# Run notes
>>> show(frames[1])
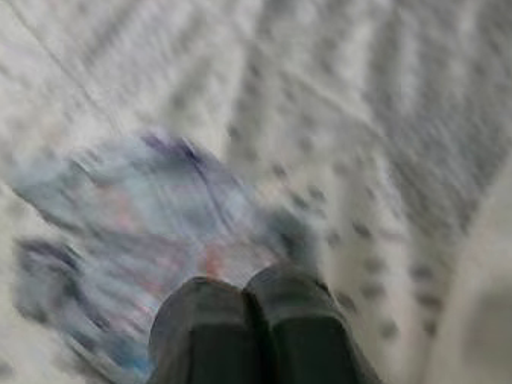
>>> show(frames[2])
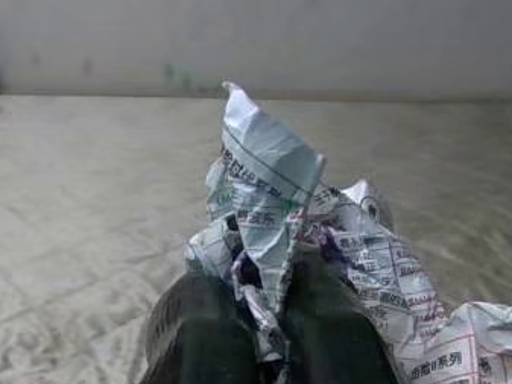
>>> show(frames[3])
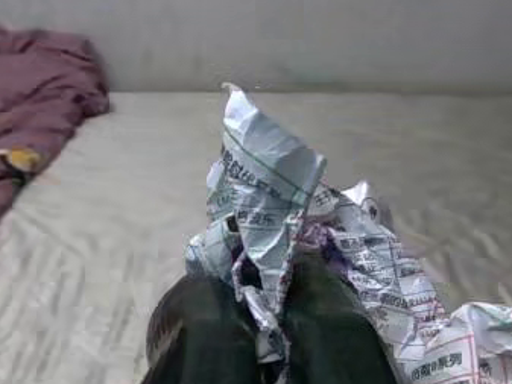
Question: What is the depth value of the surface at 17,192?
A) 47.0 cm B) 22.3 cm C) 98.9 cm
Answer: C) 98.9 cm

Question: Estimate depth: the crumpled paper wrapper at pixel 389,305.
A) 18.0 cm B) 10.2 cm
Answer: B) 10.2 cm

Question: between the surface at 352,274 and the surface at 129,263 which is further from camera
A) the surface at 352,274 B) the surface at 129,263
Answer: B) the surface at 129,263

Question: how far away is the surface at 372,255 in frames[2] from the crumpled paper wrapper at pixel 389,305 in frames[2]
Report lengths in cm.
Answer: 0.9 cm

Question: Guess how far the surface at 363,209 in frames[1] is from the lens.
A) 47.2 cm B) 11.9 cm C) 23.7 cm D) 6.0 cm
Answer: C) 23.7 cm

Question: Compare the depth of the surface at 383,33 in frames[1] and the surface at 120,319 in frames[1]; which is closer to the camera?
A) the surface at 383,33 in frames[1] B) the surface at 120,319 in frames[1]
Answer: B) the surface at 120,319 in frames[1]

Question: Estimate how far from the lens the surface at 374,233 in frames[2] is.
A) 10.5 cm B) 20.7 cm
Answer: A) 10.5 cm

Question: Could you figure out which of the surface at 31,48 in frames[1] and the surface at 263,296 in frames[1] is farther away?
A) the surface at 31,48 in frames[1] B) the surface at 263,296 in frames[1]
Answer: A) the surface at 31,48 in frames[1]

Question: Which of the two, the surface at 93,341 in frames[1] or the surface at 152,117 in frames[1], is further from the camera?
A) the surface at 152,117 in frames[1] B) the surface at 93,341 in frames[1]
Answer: A) the surface at 152,117 in frames[1]

